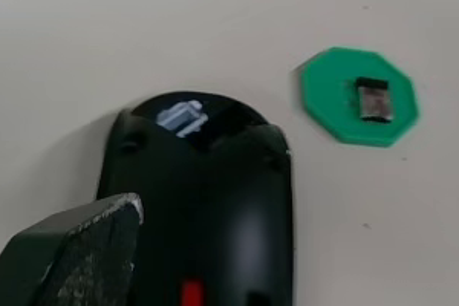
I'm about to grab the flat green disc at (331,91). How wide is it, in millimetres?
My estimate is 46 mm.
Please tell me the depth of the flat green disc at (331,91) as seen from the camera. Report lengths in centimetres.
Close to 23.4 cm.
